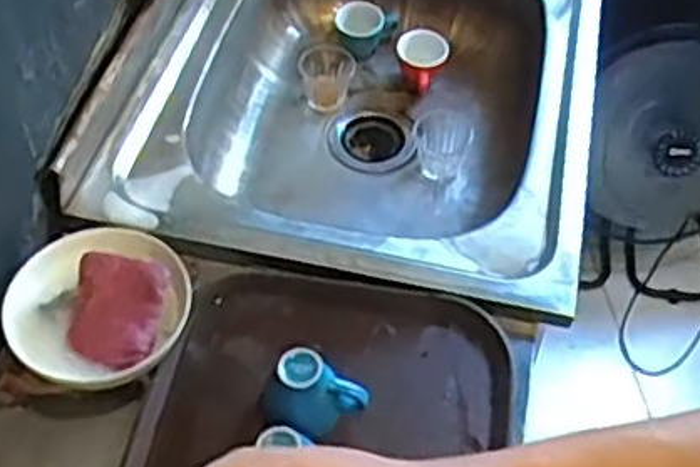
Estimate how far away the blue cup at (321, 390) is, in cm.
77.0
